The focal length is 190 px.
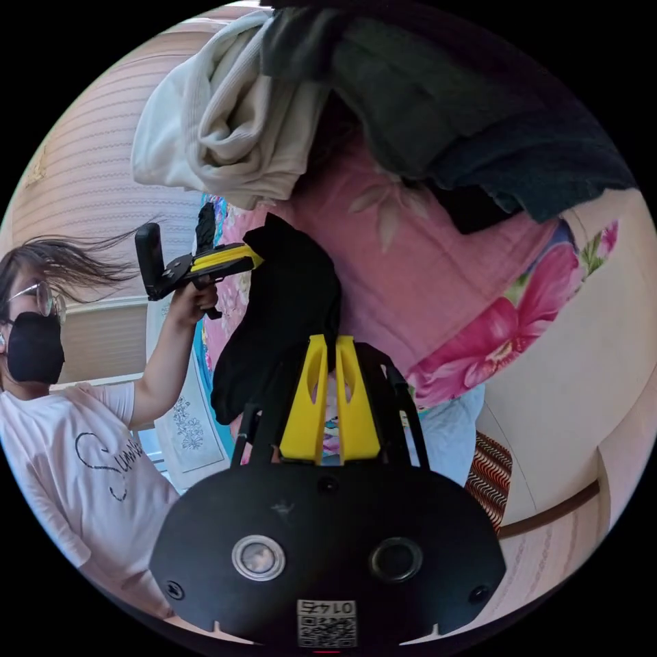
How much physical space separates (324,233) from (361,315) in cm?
15.9

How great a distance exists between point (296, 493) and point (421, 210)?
0.936 feet

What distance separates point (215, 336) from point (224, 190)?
0.95 m

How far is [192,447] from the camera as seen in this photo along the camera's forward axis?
1.30 metres

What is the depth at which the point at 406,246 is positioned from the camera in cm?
21.8

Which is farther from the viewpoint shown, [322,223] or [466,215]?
[322,223]

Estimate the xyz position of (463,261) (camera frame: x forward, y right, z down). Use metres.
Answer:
(0.182, 0.156, -0.089)

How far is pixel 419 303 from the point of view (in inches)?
8.77

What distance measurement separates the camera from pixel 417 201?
0.20 m

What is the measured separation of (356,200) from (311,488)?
331 millimetres

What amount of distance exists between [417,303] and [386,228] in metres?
0.11

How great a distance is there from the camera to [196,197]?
4.791 feet

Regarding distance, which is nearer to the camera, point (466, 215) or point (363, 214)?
point (466, 215)

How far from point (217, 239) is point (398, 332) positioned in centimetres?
110.3

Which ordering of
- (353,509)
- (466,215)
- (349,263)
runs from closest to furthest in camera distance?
(353,509) < (466,215) < (349,263)

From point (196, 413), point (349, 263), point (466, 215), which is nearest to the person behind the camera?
point (466, 215)

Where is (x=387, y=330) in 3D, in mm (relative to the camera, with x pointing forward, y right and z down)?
(261, 79, -10)

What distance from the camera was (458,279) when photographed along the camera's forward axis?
0.19 metres

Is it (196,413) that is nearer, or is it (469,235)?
(469,235)

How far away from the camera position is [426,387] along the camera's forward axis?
26.3cm

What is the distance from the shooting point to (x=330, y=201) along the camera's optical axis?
0.28 meters

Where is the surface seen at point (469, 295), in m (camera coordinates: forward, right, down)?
(0.187, 0.164, -0.050)

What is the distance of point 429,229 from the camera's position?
7.76 inches
